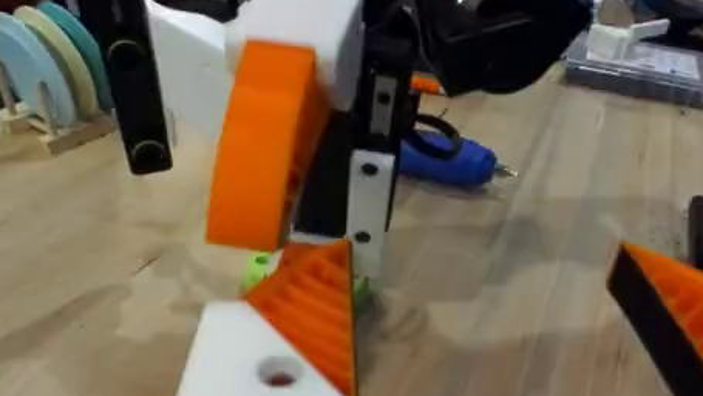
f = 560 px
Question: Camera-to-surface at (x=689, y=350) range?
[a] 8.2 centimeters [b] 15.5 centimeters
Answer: [b] 15.5 centimeters

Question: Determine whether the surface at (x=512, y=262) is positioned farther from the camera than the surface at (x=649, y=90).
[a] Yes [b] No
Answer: [b] No

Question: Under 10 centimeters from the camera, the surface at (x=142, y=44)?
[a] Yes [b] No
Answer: [b] No

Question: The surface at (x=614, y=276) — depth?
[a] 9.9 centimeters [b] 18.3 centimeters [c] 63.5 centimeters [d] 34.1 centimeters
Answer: [b] 18.3 centimeters

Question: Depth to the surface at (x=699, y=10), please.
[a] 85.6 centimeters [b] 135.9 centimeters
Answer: [b] 135.9 centimeters

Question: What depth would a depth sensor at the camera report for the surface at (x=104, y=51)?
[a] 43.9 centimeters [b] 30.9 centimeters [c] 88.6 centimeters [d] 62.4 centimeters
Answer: [b] 30.9 centimeters

